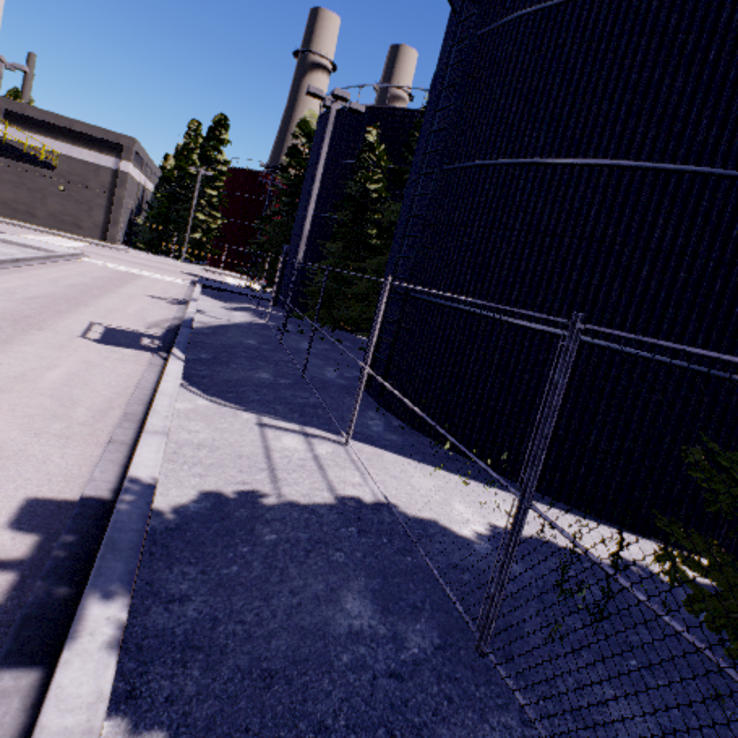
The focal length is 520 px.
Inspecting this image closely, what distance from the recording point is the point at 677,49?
8.19 meters

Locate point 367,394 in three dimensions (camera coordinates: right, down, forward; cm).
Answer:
(-1, 68, 1428)

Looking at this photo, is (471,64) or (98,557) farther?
(471,64)

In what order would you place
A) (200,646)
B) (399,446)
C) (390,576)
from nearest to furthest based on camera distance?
1. (200,646)
2. (390,576)
3. (399,446)

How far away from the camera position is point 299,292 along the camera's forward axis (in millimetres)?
31203

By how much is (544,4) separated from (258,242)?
32.0 meters

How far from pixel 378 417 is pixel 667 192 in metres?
7.35

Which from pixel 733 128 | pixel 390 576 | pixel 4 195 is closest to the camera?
pixel 390 576

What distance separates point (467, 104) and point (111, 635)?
11.9 metres

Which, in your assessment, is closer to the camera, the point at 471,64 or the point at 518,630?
the point at 518,630

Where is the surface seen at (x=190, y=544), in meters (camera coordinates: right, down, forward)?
(-1.97, 1.94, 5.99)

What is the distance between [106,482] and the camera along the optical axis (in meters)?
6.35

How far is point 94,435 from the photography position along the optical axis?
7.77 m

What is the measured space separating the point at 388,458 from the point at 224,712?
5.80 metres

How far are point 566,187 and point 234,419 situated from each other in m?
7.71

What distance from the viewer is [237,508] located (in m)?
6.88

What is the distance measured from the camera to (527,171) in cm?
993

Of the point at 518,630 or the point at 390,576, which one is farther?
the point at 390,576

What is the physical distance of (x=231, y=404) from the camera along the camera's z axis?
11.3 metres

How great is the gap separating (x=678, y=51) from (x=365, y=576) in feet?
31.0

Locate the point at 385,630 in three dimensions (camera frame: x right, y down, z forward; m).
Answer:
(0.16, 2.36, 4.79)

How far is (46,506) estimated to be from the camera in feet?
18.7

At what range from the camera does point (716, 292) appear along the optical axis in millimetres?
7981
